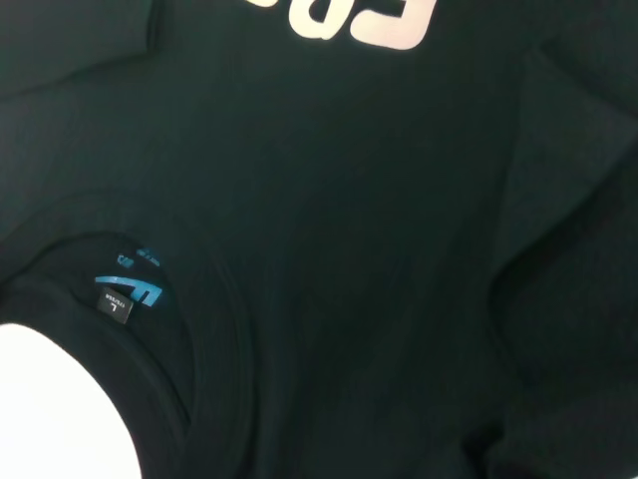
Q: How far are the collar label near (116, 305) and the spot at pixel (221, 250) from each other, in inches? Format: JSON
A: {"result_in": 2.4}
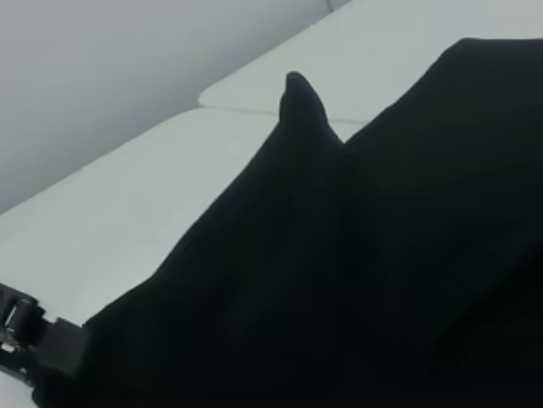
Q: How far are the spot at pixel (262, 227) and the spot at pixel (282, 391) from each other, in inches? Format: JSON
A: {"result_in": 6.2}
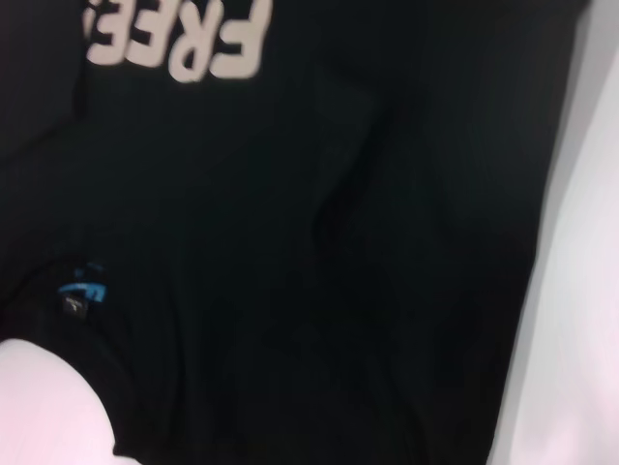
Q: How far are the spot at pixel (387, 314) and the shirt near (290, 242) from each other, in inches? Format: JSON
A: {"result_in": 2.5}
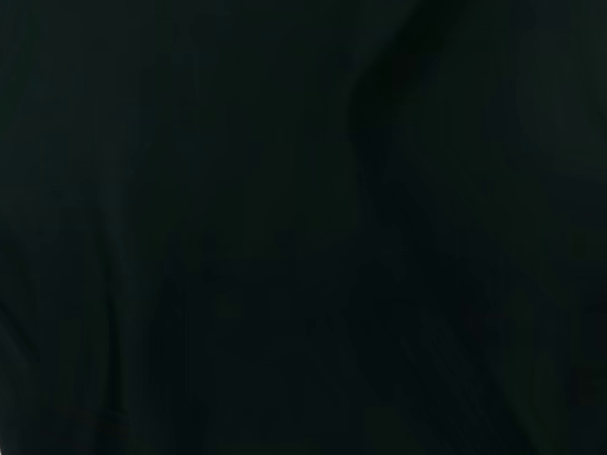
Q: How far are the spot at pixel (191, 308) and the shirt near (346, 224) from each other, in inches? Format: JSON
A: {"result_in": 2.3}
